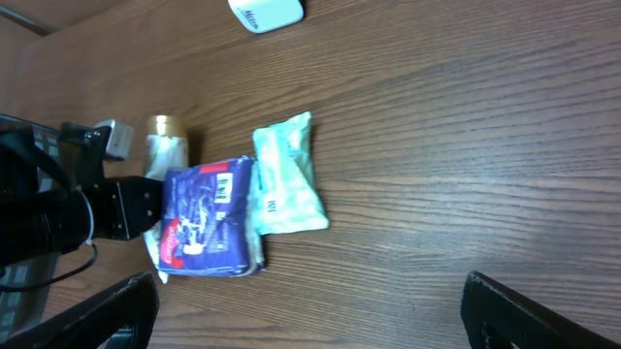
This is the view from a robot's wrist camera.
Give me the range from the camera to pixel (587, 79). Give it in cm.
about 26.5 cm
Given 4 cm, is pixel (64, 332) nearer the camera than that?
no
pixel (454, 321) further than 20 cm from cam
yes
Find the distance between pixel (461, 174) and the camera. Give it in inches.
about 11.6 in
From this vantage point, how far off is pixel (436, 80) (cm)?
about 32.2 cm
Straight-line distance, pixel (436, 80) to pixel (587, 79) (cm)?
about 12.1 cm
